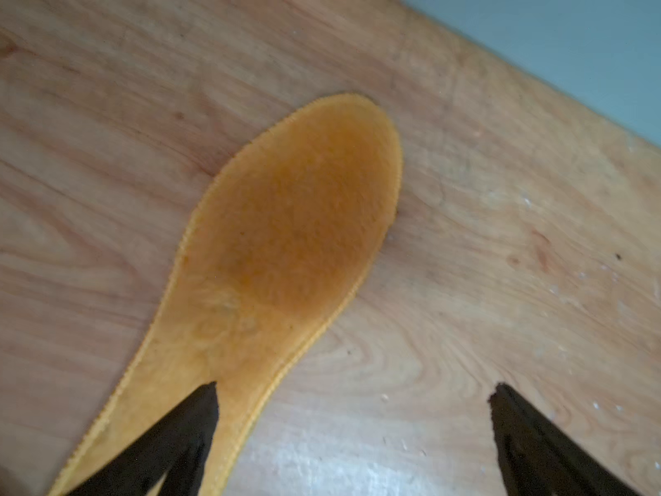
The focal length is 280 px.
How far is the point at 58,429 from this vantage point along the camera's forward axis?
0.128 meters

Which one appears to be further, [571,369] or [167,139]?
[571,369]

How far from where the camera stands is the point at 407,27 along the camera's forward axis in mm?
143

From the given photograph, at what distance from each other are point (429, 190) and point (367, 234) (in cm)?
4.2

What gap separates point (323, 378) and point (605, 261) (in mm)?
186

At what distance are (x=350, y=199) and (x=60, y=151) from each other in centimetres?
12.7

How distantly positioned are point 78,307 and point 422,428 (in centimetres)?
17.2

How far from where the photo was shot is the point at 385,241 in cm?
14.4

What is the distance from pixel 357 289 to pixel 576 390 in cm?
15.2

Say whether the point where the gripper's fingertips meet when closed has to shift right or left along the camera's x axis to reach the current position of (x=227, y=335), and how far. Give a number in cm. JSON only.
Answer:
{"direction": "left", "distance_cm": 5.4}

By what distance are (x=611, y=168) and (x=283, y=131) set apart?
0.203 metres

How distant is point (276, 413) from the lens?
13.9cm

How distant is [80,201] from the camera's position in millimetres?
128

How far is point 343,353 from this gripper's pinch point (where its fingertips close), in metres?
0.046

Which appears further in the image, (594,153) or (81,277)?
(594,153)

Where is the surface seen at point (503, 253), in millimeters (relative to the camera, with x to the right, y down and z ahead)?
(100, 3, 154)

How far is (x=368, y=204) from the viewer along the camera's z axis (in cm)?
13.7

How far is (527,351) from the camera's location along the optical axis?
156 mm

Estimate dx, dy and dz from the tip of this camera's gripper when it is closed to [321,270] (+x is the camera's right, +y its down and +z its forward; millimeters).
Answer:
(-11, -38, 42)

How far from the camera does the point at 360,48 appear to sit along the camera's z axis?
0.141 m

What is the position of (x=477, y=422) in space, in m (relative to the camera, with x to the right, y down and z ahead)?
(0.083, 0.092, 0.153)

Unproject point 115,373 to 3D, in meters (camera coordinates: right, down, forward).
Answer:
(-0.093, 0.051, 0.130)

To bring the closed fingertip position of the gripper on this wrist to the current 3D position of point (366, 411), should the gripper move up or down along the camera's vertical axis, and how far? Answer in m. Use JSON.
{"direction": "down", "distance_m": 0.031}

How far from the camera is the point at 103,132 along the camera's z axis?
12.8 cm

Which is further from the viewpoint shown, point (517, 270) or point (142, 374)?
point (517, 270)
